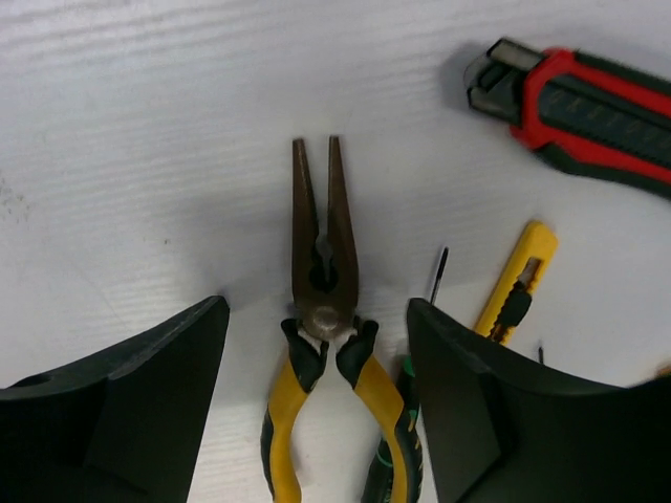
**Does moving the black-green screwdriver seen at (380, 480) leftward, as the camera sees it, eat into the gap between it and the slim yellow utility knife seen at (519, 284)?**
no

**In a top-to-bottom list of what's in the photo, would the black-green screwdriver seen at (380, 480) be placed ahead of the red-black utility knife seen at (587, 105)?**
no

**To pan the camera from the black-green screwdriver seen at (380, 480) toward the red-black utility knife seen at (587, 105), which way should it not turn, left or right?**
left

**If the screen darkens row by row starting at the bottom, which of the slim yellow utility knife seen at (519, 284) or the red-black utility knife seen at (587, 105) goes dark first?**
the slim yellow utility knife

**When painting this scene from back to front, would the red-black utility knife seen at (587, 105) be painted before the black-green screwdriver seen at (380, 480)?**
no

